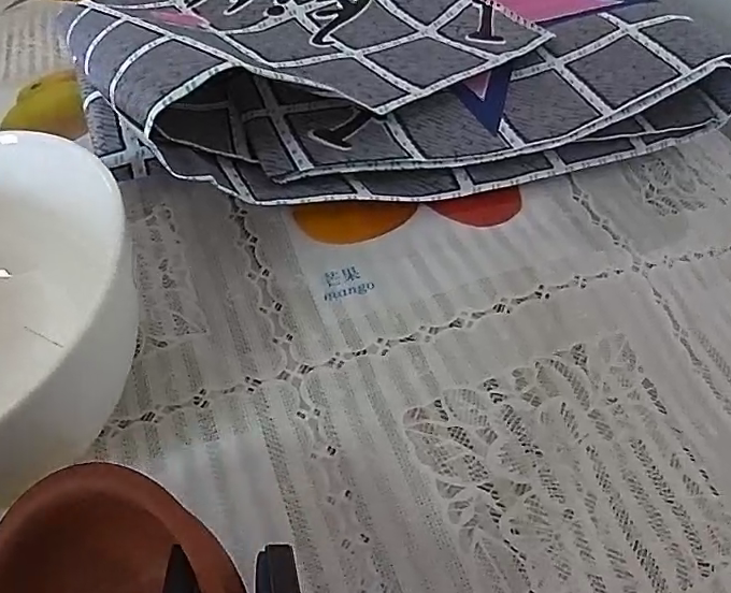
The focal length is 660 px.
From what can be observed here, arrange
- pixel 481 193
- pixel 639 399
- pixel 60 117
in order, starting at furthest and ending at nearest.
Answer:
pixel 60 117 → pixel 481 193 → pixel 639 399

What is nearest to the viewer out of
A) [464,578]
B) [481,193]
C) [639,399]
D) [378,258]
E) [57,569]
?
[57,569]

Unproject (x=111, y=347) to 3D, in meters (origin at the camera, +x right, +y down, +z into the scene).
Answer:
(-0.055, 0.010, 0.136)

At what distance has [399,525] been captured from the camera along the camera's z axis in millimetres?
157

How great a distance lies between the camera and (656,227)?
0.763ft

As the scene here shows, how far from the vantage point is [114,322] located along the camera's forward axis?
0.447 feet

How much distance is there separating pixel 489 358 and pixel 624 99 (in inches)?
4.71

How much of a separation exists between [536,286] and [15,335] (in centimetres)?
17.1

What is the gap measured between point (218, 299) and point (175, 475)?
6.2 centimetres

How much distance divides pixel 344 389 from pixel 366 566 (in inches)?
2.06

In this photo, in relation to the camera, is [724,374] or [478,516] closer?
[478,516]

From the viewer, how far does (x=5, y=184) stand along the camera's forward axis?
17.8 centimetres

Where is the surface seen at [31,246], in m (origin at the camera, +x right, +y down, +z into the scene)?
(-0.101, -0.018, 0.185)

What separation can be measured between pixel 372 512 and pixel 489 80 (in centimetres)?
17.6

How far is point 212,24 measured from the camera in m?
0.271

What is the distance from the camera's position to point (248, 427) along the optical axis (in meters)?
0.176

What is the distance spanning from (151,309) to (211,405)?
0.043 metres

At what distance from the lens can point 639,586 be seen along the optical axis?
5.72 inches

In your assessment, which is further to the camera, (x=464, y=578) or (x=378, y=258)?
(x=378, y=258)

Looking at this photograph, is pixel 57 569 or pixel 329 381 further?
pixel 329 381

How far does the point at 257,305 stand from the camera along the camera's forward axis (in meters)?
0.205

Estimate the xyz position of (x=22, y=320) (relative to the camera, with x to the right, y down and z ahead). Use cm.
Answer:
(-11.2, 0.6, 19.8)

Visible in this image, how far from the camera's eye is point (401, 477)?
166 mm
